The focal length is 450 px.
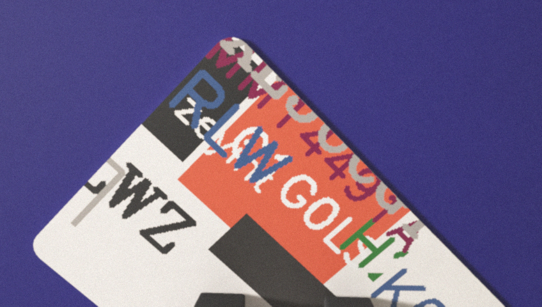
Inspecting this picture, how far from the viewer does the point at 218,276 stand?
8.2 centimetres

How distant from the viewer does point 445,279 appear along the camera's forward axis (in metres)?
0.081

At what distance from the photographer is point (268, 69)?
72 mm

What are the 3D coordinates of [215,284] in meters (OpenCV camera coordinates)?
(-0.010, 0.024, 0.082)

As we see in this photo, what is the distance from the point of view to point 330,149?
0.075 meters

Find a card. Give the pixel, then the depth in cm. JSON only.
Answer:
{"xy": [246, 208], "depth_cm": 7.8}

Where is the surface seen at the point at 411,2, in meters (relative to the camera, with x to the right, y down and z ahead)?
(0.022, -0.023, 0.069)

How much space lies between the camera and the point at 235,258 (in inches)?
3.18

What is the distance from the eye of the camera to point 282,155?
76mm

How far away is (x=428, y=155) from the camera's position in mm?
76

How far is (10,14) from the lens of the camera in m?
0.072

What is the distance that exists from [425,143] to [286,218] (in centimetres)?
2.7
